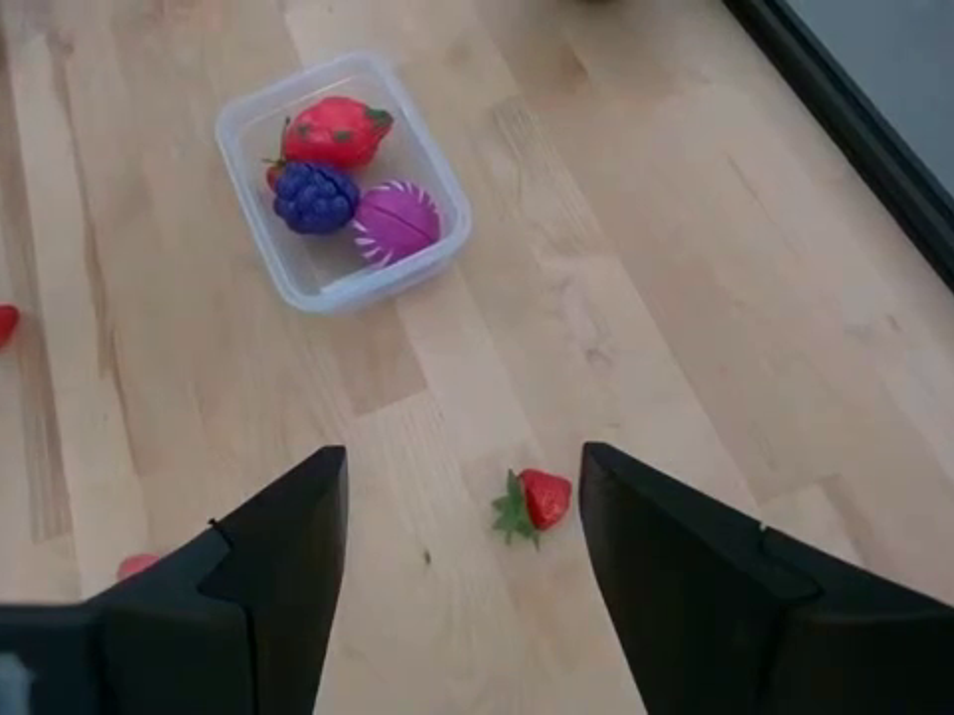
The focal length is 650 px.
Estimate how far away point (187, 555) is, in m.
0.067
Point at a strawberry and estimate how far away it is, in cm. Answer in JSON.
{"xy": [531, 507], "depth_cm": 33.5}
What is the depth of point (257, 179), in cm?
46.4
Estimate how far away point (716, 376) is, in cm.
36.6
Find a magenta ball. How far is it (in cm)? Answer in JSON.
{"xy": [394, 219], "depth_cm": 38.2}
